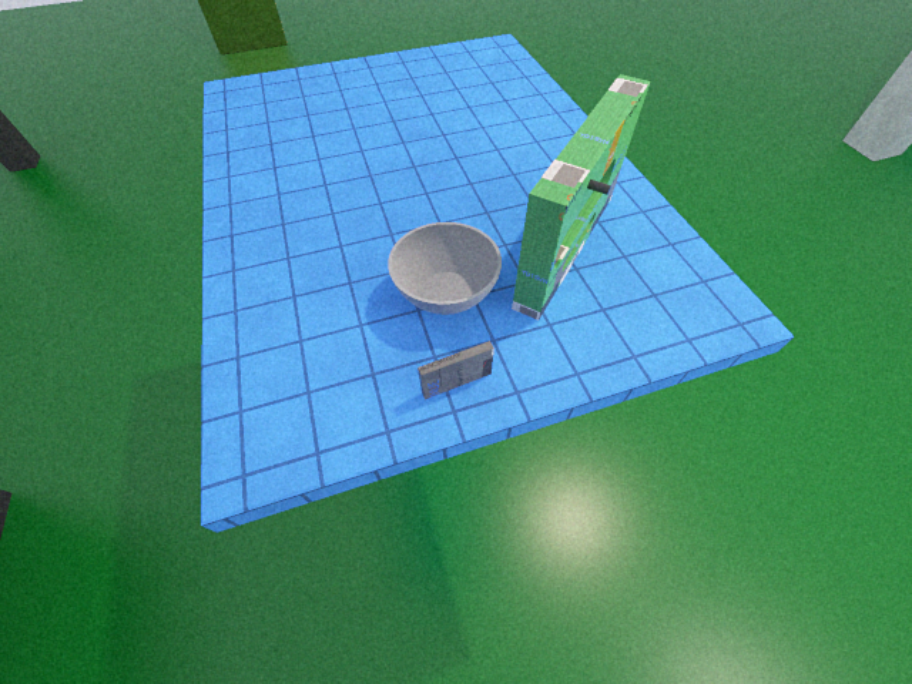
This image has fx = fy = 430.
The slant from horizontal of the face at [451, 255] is 55 deg.
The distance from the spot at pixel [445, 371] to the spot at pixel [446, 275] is 5.4 in.
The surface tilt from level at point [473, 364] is 89 deg.
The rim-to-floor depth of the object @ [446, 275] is 1.8 in.
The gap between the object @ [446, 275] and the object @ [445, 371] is 1.7 in.
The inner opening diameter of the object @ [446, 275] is 4.0 in.
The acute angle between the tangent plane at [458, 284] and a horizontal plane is 1 deg.
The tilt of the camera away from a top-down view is 34 deg.
